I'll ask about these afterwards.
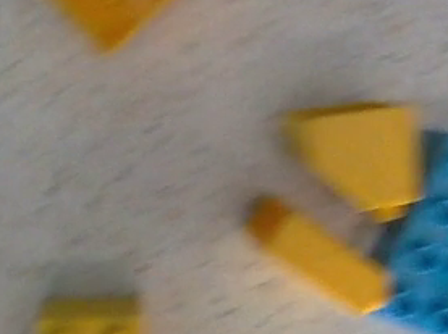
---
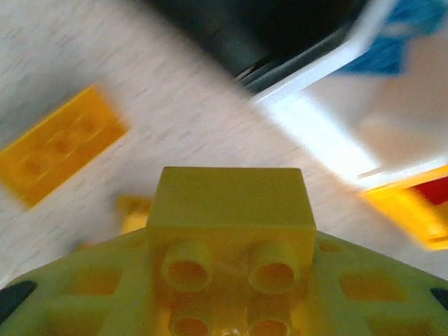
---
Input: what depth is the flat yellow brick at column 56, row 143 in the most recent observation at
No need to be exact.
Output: Somewhere near 18 cm.
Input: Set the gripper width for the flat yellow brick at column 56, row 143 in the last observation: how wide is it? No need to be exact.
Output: Best guess: 3 cm.
